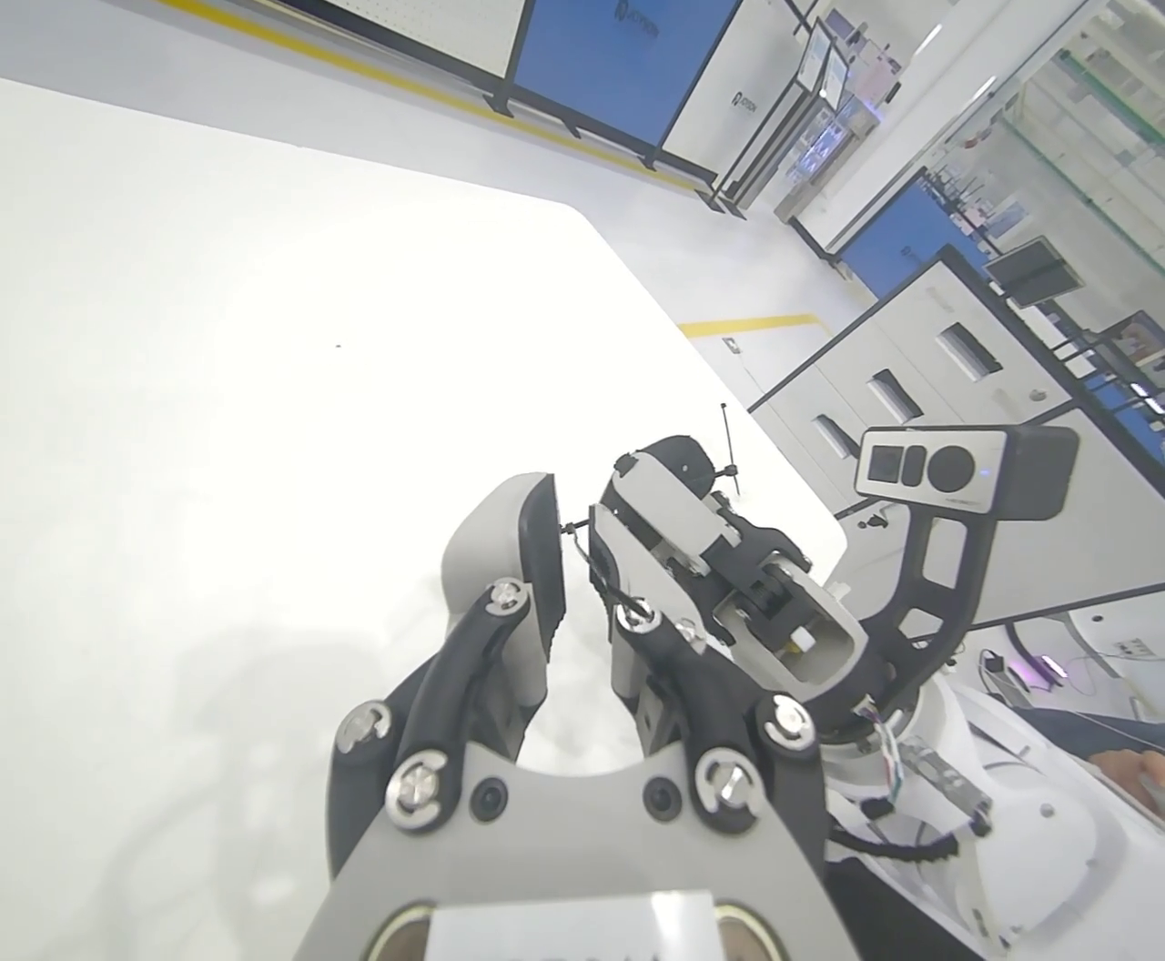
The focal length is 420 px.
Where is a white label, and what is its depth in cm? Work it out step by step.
Pixel: (673, 925)
Endpoints: (430, 926), (716, 926)
Size in the image = 716 - 430 = 286 px
Real size ≈ 3.3 cm
Depth = focal length * real size / size in the image = 420 * 3.3 / 286 = 4.8 cm
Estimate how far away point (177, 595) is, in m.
0.172
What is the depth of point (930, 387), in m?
0.813
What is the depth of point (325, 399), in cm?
24.7
